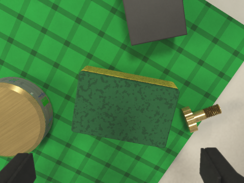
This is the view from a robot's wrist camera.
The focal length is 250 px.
### From the bolt at 199,116, how far is the can at 8,116, in centimetres? Round it. Just the number.
20

### From the spot at pixel 238,27, how far is the sponge at 124,106, in centimetres? Round it. Just the number.
15

### From the spot at pixel 54,160, how far is the spot at pixel 162,34, in centimetres? Round it. Just the number.
21

